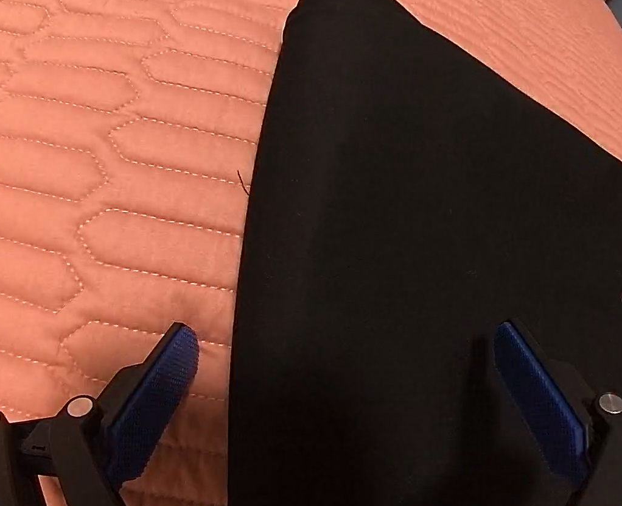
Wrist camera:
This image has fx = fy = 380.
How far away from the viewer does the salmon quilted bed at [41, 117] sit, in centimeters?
It's 12 cm away.
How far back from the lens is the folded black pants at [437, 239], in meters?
Maybe 0.14 m.
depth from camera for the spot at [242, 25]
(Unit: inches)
Looks like 7 in.
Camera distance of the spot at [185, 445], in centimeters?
It's about 12 cm away.
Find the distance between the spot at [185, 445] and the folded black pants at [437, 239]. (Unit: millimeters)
Close to 120 mm.
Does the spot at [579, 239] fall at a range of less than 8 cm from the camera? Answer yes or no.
no
